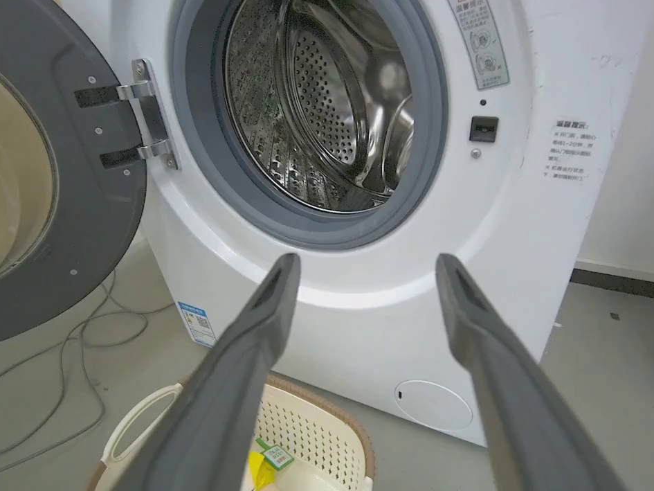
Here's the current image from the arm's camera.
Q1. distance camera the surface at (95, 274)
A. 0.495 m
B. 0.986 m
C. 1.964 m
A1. A. 0.495 m

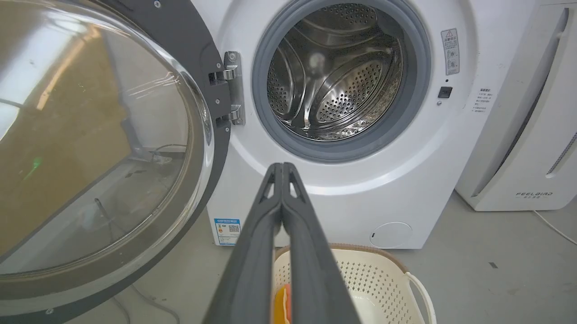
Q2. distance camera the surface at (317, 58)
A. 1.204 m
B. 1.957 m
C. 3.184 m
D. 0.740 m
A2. D. 0.740 m

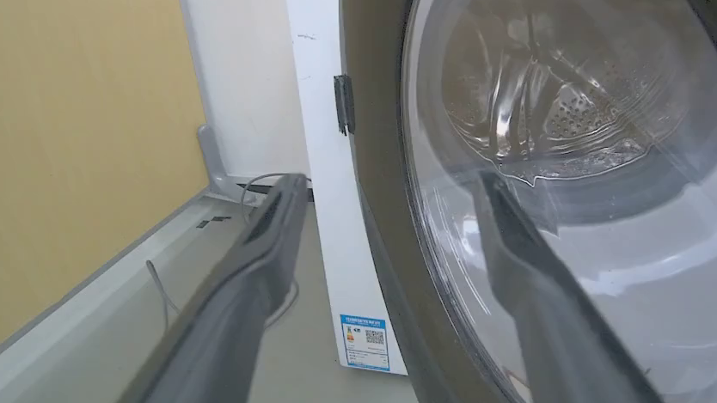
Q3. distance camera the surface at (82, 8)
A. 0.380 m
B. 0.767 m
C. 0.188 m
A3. B. 0.767 m

